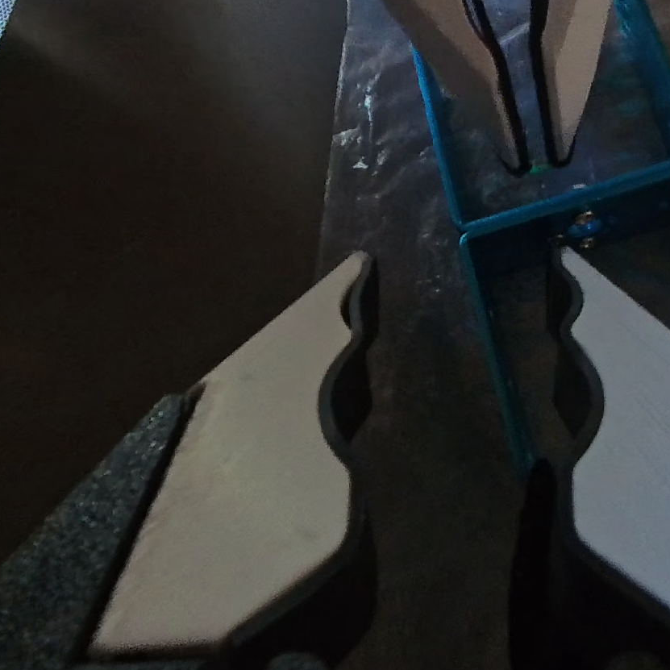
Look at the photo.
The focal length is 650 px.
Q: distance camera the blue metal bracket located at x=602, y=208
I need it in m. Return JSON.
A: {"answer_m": 0.133}
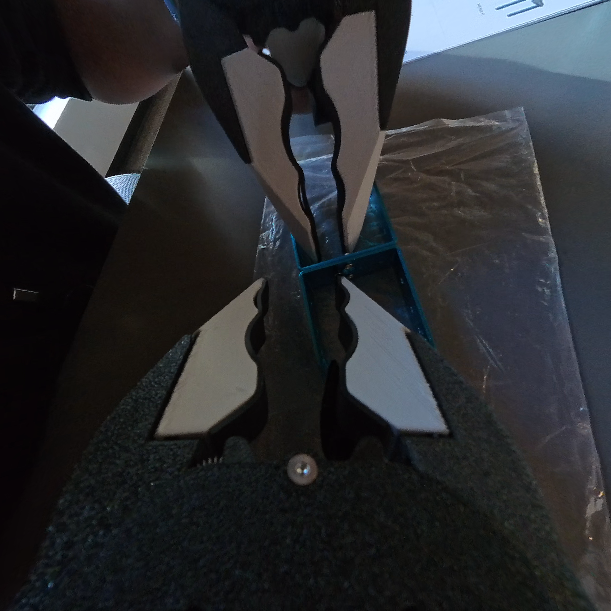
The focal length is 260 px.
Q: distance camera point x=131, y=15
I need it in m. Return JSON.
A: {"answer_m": 0.217}
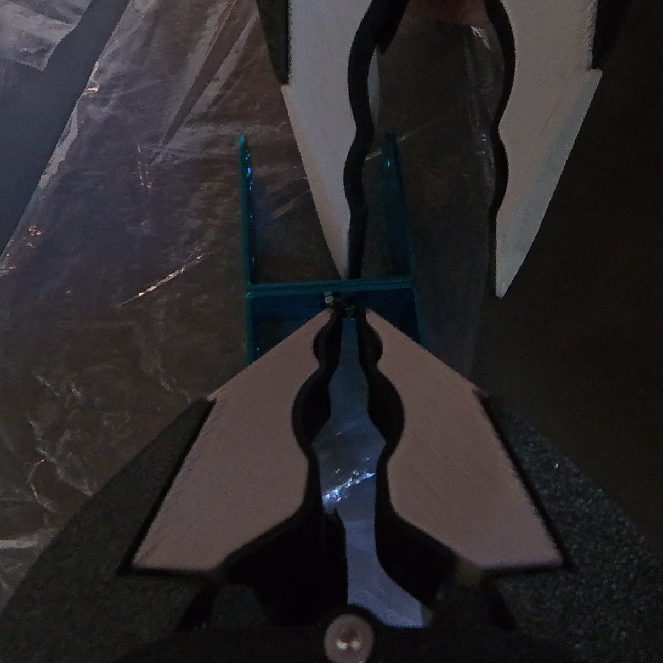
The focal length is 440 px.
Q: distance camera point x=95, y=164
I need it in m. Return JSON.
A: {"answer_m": 0.182}
